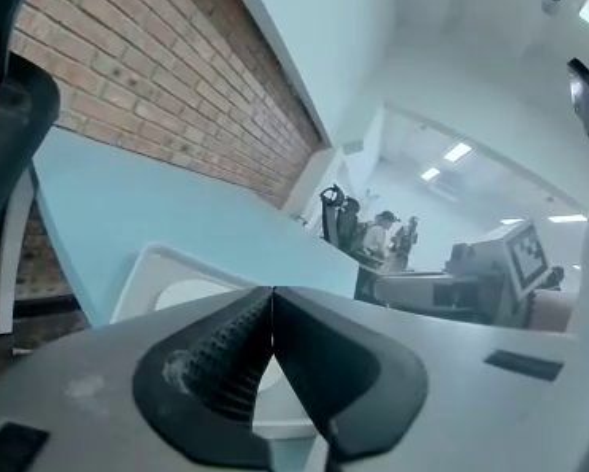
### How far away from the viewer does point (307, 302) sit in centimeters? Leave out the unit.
9

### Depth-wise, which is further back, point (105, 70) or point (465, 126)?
point (465, 126)

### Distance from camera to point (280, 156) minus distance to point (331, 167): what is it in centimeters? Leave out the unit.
-64

